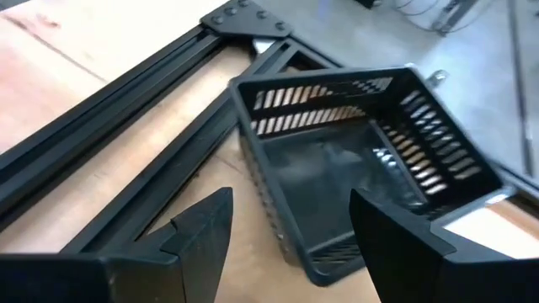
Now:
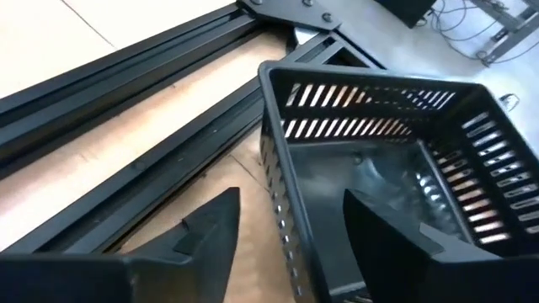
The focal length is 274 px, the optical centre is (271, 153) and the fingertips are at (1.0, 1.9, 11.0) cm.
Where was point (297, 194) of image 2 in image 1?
[274, 181]
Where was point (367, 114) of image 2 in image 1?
[323, 106]
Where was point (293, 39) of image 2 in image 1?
[254, 50]
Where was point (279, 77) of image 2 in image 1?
[245, 88]
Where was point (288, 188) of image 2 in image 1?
[265, 177]
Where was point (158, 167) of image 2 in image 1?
[161, 174]
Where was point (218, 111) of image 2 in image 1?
[201, 122]
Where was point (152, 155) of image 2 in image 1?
[154, 165]
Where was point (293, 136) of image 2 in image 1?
[265, 133]
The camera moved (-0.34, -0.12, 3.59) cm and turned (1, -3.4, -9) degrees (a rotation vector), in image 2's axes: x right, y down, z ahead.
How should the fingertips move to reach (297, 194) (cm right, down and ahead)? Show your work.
In image 1: (274, 181)
Lens distortion: small, but the shift is too small to rely on once the turn is undone
Depth ≈ 9.6 cm
Right of the camera = (x - centre x) × depth / focal length = (297 - 271) × 9.6 / 274 = 0.9 cm
Down from the camera = (y - centre y) × depth / focal length = (194 - 153) × 9.6 / 274 = 1.4 cm
Offset = (right, down, depth) - fingertips = (0.9, 1.4, 9.6) - (1.0, 1.9, 11.0) = (-0.1, -0.5, -1.4) cm
Is that point where the fingertips would close? yes
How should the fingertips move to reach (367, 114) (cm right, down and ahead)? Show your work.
In image 1: (323, 106)
Lens distortion: small
Corrected for the turn = (323, 106) rotated by (-1, 3.4, 9) degrees = (346, 120)
Parallax in x = 346 - 367 = -21 px
Pixels from centre = 346 - 271 = 75 px
Depth = (focal length × move right - pixels from centre × move ahead) / parallax = (274 × (-0.34) - 75 × 3.59) / (-21) = (-93.16 - 269.25) / (-21) = -362.41 / (-21) = 17.3 cm
Right of the camera = (x - centre x) × depth / focal length = (367 - 271) × 17.3 / 274 = 6.1 cm
Down from the camera = (y - centre y) × depth / focal length = (114 - 153) × 17.3 / 274 = -2.5 cm
Offset = (right, down, depth) - fingertips = (6.1, -2.5, 17.3) - (1.0, 1.9, 11.0) = (5.1, -4.4, 6.3) cm
Is that point where the fingertips would close? no
